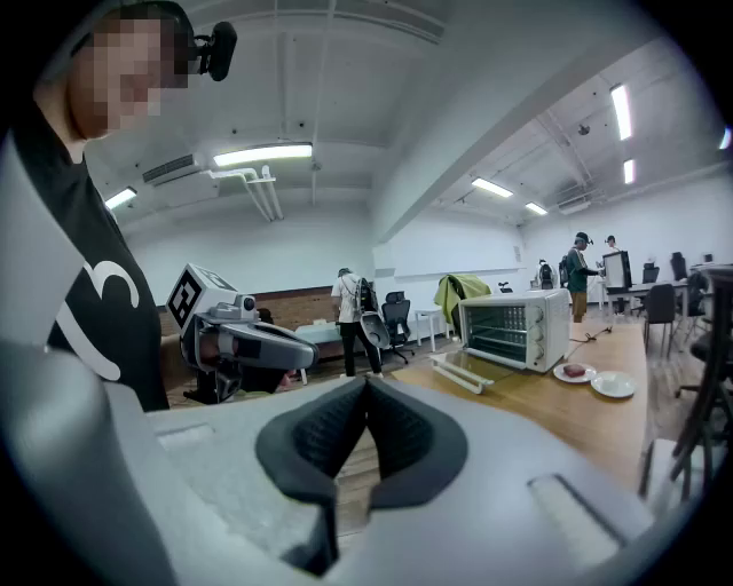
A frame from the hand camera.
Operator: For this photo, is the surface at (499, 278) or the surface at (505, 168) closer to the camera? Answer in JSON.
Robot: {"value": "surface at (505, 168)"}
Operator: Who is nearer to the camera, the surface at (401, 292) or the surface at (424, 414)? Answer in JSON.
Robot: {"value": "surface at (424, 414)"}
Operator: Out of the surface at (417, 253) and the surface at (410, 147), which is closer in? Answer in JSON.
Robot: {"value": "surface at (410, 147)"}
Operator: Does the surface at (504, 183) lie beyond 2 metres of the camera? Answer in JSON.
Robot: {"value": true}
Operator: distance the surface at (505, 168) and the surface at (417, 253)
In meters, please. Round it. Answer in JSON.
Robot: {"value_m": 2.6}
Operator: Please determine how far apart the surface at (401, 292) and the surface at (499, 278) are. In meters, please. Round it. Answer in JSON.
Robot: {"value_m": 3.5}
Operator: Checking: how far is the surface at (410, 147) from the surface at (504, 183) (meters)? Round it. Answer in JSON.
Robot: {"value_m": 2.9}
